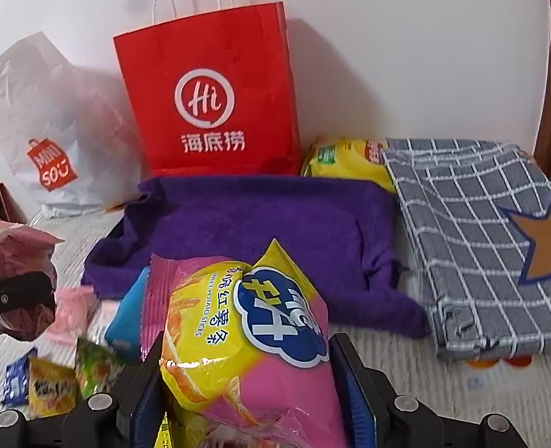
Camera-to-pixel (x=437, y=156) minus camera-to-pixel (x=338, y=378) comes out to 34 centimeters.
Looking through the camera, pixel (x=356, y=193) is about 43 centimeters away.
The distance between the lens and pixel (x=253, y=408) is 7 centimeters.
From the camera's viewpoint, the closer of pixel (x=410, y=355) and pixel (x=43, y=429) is pixel (x=43, y=429).
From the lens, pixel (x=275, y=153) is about 44 centimeters away.
